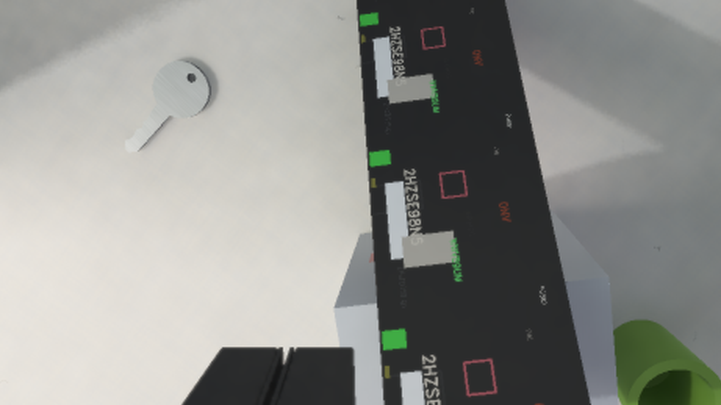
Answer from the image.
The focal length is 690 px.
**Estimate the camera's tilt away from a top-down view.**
Roughly 13°.

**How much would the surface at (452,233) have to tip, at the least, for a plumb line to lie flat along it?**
Roughly 49°.

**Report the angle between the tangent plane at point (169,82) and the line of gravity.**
Roughly 90°.

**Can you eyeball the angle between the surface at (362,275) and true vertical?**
Roughly 0°.

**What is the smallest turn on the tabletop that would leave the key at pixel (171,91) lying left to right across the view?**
Roughly 37°.

